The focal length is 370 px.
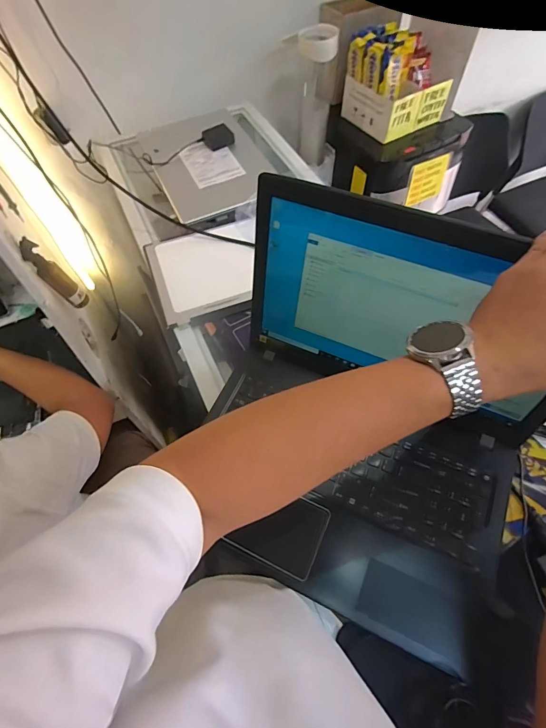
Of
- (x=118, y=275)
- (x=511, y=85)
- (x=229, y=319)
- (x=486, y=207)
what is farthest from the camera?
(x=486, y=207)

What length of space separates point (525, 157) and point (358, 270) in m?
1.68

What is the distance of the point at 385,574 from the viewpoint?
407 mm

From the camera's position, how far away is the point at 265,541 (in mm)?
419

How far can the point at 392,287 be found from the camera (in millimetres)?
397

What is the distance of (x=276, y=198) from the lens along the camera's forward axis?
15.74 inches

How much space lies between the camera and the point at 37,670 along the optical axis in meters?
0.15

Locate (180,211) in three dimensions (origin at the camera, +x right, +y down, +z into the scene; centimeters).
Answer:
(-17.9, -29.6, 72.0)

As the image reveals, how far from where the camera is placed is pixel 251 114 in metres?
0.92

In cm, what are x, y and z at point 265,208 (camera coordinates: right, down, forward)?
(-0.9, -17.2, 40.9)

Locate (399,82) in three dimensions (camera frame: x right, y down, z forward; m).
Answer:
(0.296, -0.661, 0.869)

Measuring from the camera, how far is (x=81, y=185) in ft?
3.11

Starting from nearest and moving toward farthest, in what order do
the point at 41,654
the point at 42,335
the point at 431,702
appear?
the point at 41,654 → the point at 431,702 → the point at 42,335

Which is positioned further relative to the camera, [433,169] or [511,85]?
[511,85]

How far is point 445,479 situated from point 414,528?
7.5cm

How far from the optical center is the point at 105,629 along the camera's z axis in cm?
17.4

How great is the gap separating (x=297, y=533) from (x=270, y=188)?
0.39 meters

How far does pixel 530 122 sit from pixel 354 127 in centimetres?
98.4

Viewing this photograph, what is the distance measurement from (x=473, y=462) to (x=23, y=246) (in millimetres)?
734

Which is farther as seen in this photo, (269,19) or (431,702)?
(269,19)

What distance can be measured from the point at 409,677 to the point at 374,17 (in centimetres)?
129.6

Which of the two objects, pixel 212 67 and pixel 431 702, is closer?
pixel 431 702

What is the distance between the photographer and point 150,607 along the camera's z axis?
0.20m
